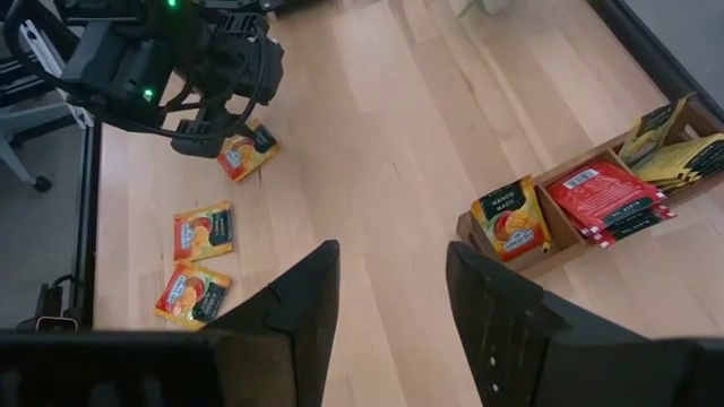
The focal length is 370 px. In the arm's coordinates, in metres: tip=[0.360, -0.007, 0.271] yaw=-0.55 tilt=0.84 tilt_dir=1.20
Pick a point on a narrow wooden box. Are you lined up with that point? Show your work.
Narrow wooden box: at (697, 124)
Spot straight below the gripper: (429, 347)
Error right in the image ≈ 0.265 m
Error up in the image ≈ 0.187 m
Image right, in the arm's axes = (cos(yaw), sin(yaw)) = (cos(-0.55), sin(-0.55)) = (0.853, -0.523)
Image up, in the arm's axes = (-sin(yaw), cos(yaw)) = (0.523, 0.853)
Move = error right × image right + error up × image up = 0.265 × (0.853, -0.523) + 0.187 × (0.523, 0.853) = (0.324, 0.021) m
Target = tip + move = (0.360, -0.007) + (0.324, 0.021) = (0.684, 0.014) m
Distance to move = √(0.324² + 0.021²) = 0.325 m
Lined up (within 0.02 m)? 0.325 ≥ 0.02, so no
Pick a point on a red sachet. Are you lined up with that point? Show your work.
Red sachet: at (602, 193)
Spot straight below the gripper: (429, 347)
Error right in the image ≈ 0.166 m
Error up in the image ≈ 0.122 m
Image right, in the arm's axes = (cos(yaw), sin(yaw)) = (cos(-0.55), sin(-0.55)) = (0.853, -0.523)
Image up, in the arm's axes = (-sin(yaw), cos(yaw)) = (0.523, 0.853)
Move = error right × image right + error up × image up = 0.166 × (0.853, -0.523) + 0.122 × (0.523, 0.853) = (0.205, 0.017) m
Target = tip + move = (0.360, -0.007) + (0.205, 0.017) = (0.565, 0.010) m
Distance to move = √(0.205² + 0.017²) = 0.206 m
Lined up (within 0.02 m)? 0.206 ≥ 0.02, so no
